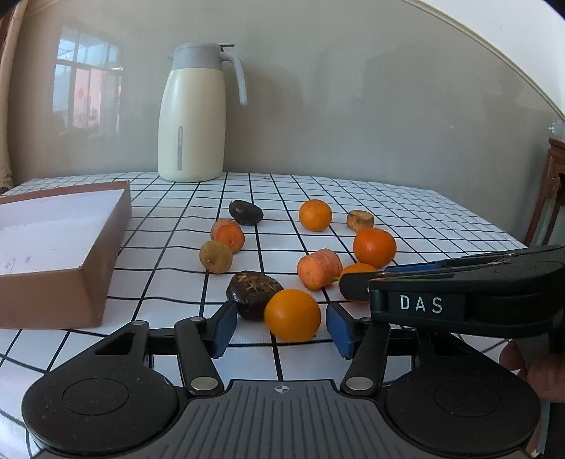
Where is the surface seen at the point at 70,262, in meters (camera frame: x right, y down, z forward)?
(-0.197, 0.017, 0.188)

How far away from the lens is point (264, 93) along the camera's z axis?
50.9 cm

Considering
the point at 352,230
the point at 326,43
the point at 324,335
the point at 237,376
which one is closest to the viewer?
the point at 237,376

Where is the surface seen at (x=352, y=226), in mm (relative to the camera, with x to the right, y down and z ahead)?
(89, -22, 324)

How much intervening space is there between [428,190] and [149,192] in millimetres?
685

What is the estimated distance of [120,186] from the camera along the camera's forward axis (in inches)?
11.09

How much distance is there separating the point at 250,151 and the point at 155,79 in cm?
28.5

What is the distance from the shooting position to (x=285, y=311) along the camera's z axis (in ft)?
0.467

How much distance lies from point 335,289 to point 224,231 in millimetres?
111

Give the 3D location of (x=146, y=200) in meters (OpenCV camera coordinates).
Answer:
(-0.205, -0.066, 0.360)

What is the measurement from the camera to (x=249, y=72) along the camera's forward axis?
1.583 ft

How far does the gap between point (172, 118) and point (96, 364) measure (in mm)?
447

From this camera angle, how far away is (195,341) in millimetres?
83

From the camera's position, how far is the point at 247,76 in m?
0.486

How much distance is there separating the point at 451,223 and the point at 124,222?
1.684ft

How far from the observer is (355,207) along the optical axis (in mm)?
418

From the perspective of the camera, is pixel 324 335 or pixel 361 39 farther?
pixel 361 39

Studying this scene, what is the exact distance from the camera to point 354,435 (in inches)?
1.69

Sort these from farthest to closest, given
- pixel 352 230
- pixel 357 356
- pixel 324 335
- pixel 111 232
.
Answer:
pixel 352 230
pixel 111 232
pixel 324 335
pixel 357 356

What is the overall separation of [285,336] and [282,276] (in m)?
0.081

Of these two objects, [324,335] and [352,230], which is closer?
[324,335]

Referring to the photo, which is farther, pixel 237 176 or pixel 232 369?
pixel 237 176

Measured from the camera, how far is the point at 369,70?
50.8 cm
